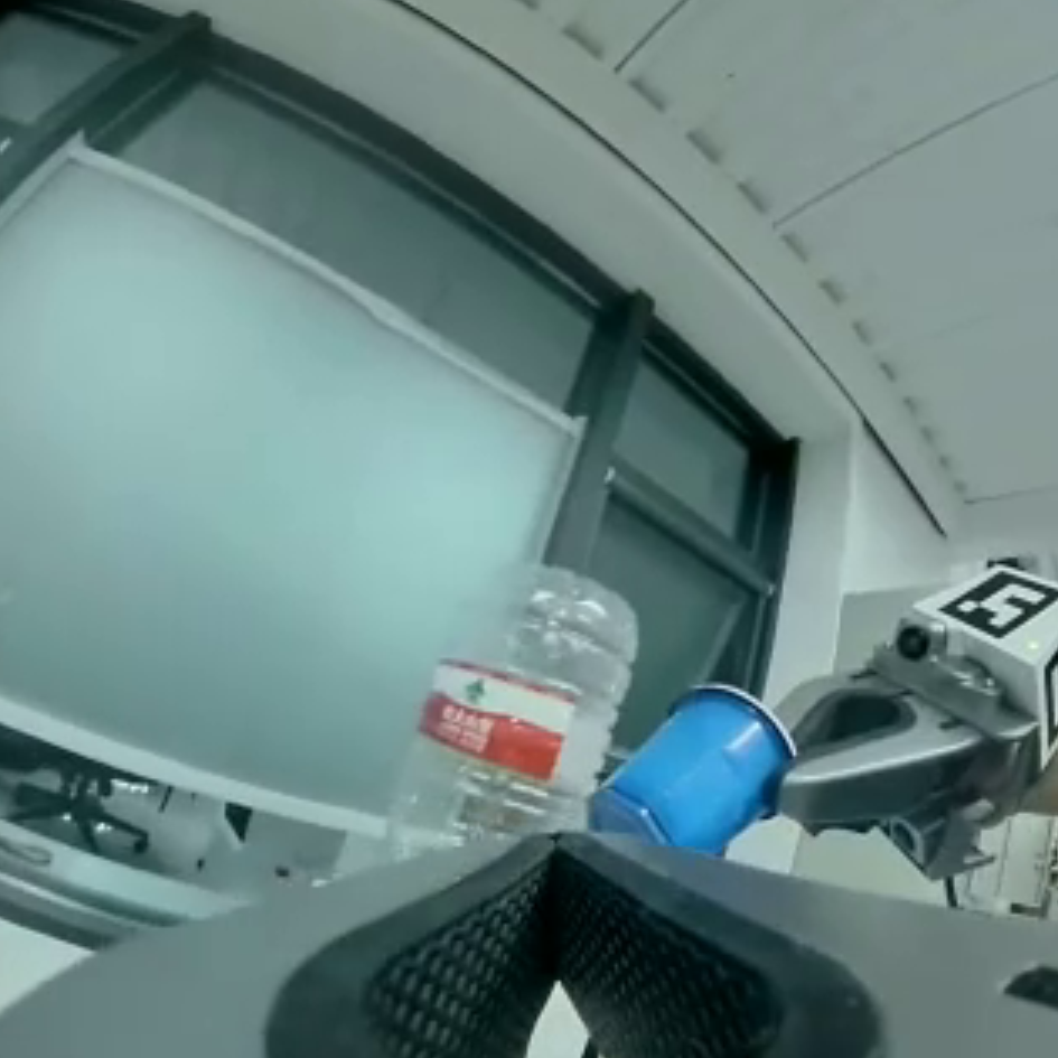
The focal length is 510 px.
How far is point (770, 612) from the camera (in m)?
1.804
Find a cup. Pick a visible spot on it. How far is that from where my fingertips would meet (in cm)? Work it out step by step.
Where the fingertips would meet: pixel (577, 834), depth ≈ 11.0 cm
Cup: pixel (696, 764), depth ≈ 20.1 cm
Forward = object depth - fingertip depth = 20.1 - 11.0 = 9.1 cm
Right of the fingertips ≈ 5.6 cm
Down from the fingertips ≈ 1.5 cm
Distance = √(forward² + right² + down²) = √(9.1² + 5.6² + 1.5²) = 10.8 cm
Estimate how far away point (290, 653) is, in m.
1.062
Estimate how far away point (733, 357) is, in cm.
175.4
